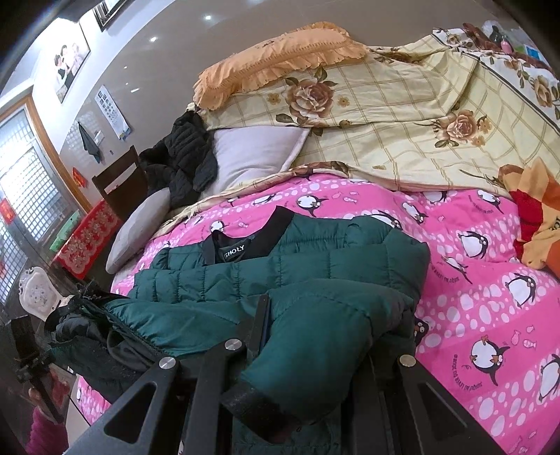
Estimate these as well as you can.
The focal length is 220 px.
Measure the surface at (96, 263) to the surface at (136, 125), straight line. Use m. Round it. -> 1.21 m
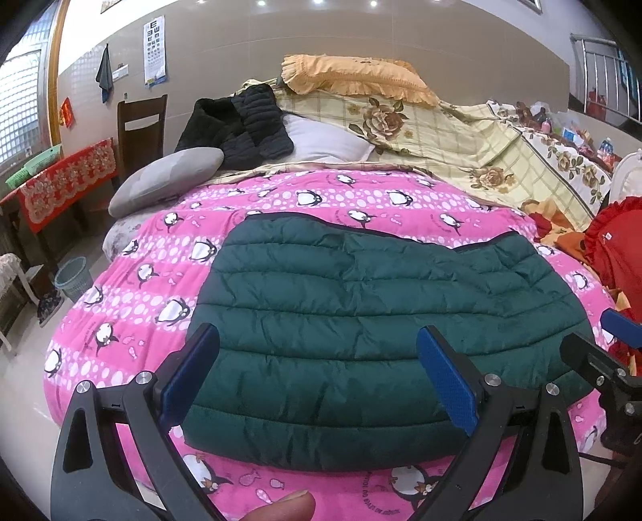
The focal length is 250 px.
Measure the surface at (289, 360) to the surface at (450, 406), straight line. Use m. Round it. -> 0.11 m
